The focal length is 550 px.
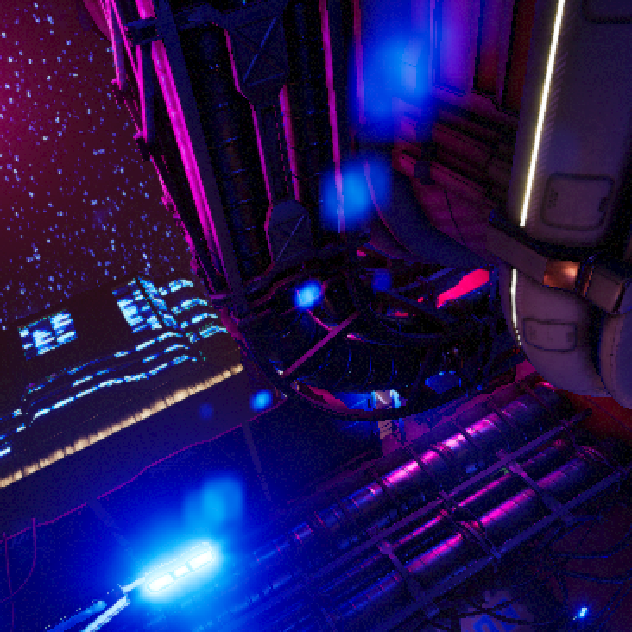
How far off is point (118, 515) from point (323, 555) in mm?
6476

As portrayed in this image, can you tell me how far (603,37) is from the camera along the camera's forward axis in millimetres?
4793

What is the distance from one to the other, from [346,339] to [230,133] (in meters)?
5.88

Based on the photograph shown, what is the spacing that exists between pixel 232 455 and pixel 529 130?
11.9 meters

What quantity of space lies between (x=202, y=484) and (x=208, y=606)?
369 centimetres

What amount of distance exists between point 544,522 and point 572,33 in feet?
48.9

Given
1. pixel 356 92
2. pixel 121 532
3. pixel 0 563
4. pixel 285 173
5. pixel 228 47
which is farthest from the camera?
pixel 121 532

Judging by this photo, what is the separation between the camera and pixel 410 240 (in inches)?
424

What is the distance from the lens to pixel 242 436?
14945mm

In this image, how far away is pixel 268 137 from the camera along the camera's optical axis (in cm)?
794

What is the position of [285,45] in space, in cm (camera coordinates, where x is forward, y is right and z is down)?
(728, -41, -339)

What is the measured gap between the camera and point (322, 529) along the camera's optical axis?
669 inches

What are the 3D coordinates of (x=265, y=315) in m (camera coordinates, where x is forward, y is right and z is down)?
(9.57, -0.91, 0.02)

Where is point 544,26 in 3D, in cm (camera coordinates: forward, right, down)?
(518, 198, -250)

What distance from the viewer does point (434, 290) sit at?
16.0 metres

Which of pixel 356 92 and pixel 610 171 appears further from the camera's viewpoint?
pixel 356 92

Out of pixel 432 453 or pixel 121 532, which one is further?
pixel 432 453

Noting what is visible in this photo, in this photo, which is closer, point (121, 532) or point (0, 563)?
point (0, 563)

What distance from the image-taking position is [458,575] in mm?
15359

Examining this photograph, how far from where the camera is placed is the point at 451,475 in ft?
59.9

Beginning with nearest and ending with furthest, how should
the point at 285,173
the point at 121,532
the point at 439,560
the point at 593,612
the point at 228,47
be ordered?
the point at 228,47 → the point at 285,173 → the point at 121,532 → the point at 439,560 → the point at 593,612

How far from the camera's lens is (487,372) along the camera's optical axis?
47.9 feet

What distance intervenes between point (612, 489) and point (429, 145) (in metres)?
14.5
